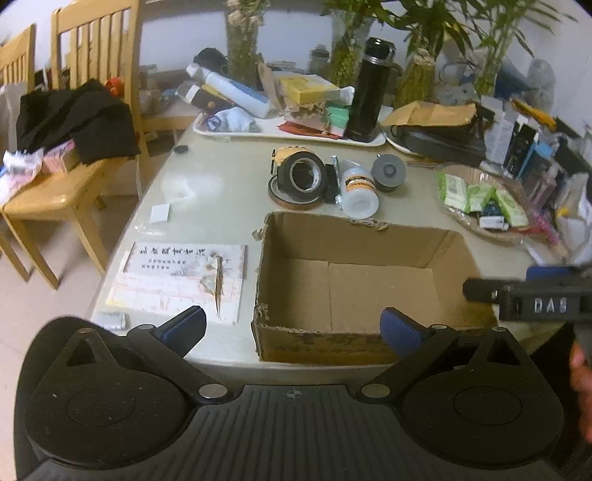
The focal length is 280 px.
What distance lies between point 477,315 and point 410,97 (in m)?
0.632

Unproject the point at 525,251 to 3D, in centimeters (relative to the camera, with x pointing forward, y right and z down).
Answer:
(40.1, 45.8, 0.9)

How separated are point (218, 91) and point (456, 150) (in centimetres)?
54.8

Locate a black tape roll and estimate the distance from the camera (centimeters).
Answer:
(301, 175), 40.5 centimeters

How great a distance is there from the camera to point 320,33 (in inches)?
35.04

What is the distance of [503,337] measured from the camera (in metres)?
0.074

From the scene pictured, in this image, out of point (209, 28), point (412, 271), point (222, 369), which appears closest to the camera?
point (222, 369)

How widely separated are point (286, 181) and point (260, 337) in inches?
9.60

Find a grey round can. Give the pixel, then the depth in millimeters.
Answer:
[388, 172], 422 millimeters

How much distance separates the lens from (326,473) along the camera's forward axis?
0.119ft

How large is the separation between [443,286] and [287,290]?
19.8cm

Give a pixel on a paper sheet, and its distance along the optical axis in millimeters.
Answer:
[181, 278], 304 millimeters

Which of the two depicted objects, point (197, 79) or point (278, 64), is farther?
point (278, 64)

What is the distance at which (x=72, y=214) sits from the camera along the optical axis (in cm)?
45.3

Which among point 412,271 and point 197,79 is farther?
point 197,79

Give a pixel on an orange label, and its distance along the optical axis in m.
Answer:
(359, 183), 0.373 m

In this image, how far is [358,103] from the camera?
51.8 cm

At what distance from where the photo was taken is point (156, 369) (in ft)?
0.220

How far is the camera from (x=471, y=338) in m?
0.081

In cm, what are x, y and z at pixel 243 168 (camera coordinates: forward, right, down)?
(46.5, -8.8, -13.8)

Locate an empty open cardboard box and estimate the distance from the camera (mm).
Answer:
(362, 255), 328 mm

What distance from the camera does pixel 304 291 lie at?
0.305 meters
